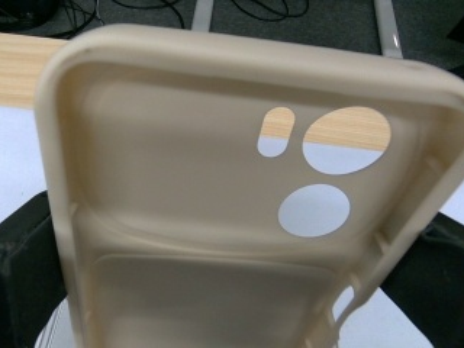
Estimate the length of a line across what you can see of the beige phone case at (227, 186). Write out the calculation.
Physical size ≈ 7.9 cm
Endpoints: (48, 186), (457, 186)
Size in pixels = 457 − 48 = 409 px
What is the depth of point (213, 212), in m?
0.074
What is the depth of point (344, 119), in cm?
26.2
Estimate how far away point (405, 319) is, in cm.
17.4
